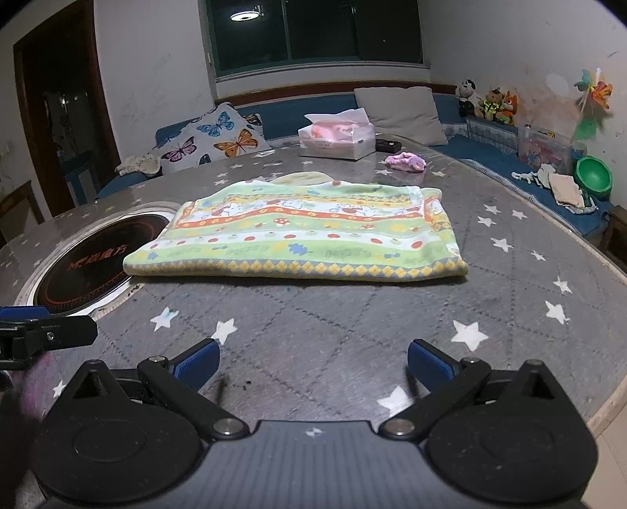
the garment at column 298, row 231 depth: 0.244 m
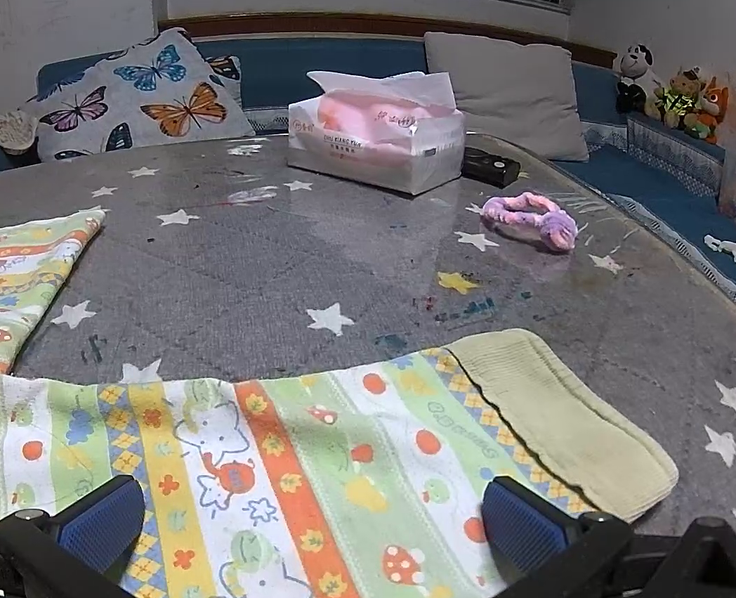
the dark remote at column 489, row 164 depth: 0.426 m
